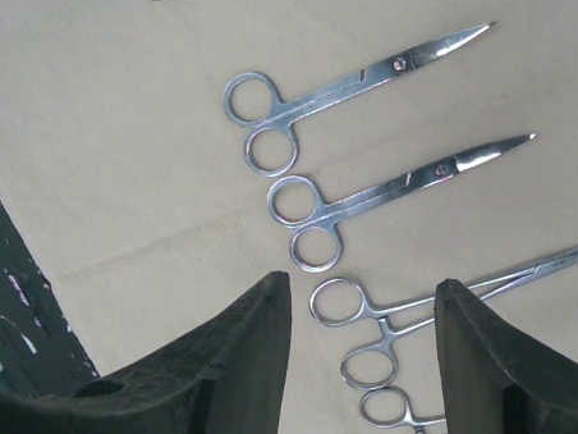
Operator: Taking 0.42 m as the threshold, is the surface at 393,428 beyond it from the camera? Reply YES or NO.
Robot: NO
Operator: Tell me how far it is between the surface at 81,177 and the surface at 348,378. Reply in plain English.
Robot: Looks like 0.181 m.
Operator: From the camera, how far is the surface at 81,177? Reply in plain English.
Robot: About 0.315 m.
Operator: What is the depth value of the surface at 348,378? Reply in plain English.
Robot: Approximately 0.302 m.
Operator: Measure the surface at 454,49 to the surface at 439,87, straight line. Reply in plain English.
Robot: Somewhere around 0.019 m.
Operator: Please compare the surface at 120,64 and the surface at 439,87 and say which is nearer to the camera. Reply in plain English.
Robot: The surface at 439,87, by the look of it.
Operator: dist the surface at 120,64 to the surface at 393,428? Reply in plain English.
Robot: Roughly 0.241 m in a straight line.
